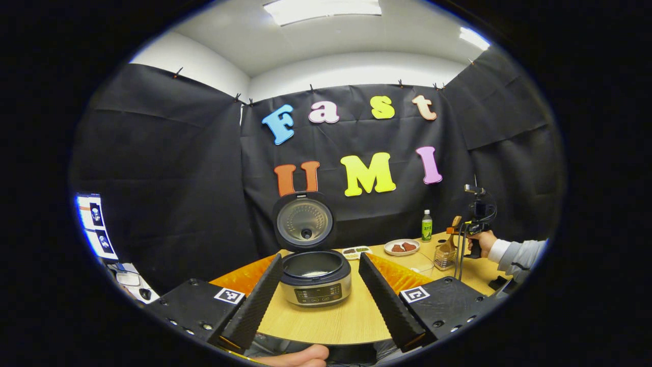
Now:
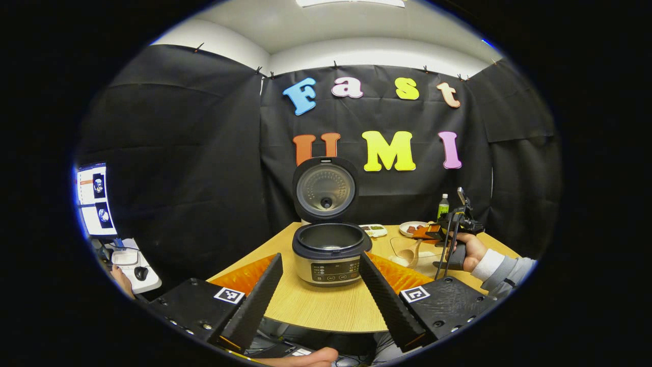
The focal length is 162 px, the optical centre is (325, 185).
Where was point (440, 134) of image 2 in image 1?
[418, 151]
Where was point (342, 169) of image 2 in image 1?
[318, 202]
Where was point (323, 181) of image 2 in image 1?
[301, 214]
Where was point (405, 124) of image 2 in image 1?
[382, 145]
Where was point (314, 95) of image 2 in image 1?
[291, 122]
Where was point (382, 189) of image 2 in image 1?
[364, 212]
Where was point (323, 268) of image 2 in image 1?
[306, 292]
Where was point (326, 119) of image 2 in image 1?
[305, 147]
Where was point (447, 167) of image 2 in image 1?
[427, 182]
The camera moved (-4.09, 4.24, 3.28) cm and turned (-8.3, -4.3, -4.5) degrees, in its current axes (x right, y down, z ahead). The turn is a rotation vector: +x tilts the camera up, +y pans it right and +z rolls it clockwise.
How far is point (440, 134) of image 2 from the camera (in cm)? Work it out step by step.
In image 1: (418, 151)
Lens distortion: too large to triangulate
Estimated depth ~ 84.6 cm
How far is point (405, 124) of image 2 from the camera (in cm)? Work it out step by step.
In image 1: (382, 145)
Lens distortion: too large to triangulate
Estimated depth ~ 92.4 cm
